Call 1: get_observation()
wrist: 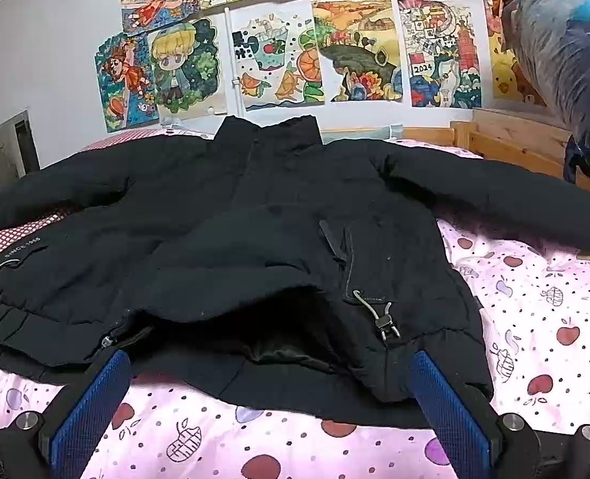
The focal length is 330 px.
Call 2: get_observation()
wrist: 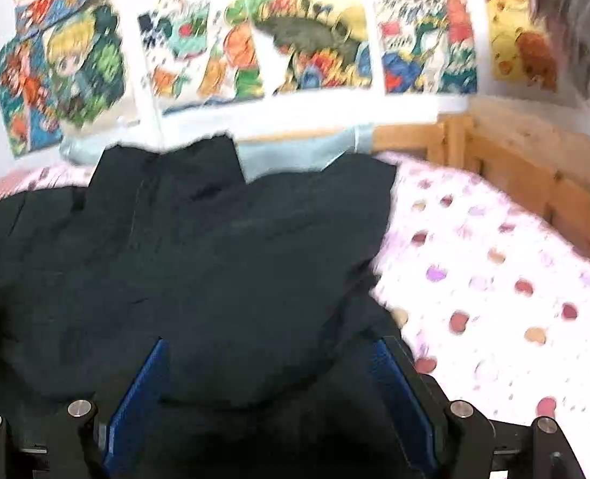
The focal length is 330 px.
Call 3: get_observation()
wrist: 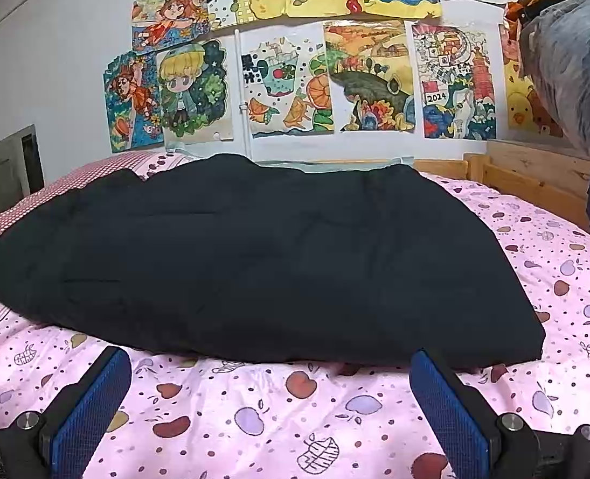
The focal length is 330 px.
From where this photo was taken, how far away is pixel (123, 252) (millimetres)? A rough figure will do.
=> 217
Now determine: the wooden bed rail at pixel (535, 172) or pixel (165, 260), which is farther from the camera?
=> wooden bed rail at pixel (535, 172)
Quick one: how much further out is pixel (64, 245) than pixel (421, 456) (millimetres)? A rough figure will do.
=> 122
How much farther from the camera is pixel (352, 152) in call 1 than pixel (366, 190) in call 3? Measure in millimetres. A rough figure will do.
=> 333
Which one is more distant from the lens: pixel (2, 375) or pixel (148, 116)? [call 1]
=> pixel (148, 116)
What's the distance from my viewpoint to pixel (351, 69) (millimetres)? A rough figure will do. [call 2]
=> 690
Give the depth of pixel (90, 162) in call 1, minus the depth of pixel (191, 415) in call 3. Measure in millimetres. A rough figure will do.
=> 363
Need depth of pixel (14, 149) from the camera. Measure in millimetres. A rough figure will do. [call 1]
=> 1104
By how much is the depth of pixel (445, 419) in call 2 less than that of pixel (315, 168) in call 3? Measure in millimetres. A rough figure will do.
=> 831
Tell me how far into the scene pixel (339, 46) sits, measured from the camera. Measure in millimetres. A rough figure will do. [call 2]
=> 664
